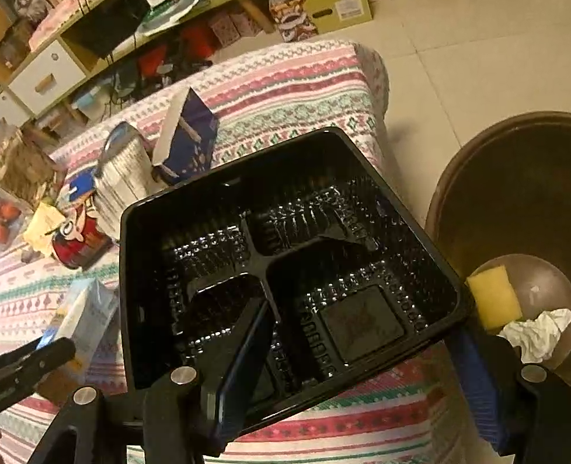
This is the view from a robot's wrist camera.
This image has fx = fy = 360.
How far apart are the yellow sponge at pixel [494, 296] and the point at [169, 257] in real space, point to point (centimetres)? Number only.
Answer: 44.1
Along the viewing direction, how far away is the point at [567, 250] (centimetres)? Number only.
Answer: 37.0
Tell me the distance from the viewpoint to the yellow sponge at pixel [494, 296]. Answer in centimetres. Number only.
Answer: 43.3
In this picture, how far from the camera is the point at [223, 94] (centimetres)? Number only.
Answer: 39.0
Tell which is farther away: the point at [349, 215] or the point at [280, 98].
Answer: point at [280, 98]
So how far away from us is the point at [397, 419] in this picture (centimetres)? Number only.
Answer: 18.6
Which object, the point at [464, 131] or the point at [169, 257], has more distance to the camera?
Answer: point at [464, 131]
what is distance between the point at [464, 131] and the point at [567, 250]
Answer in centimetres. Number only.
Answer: 32.6
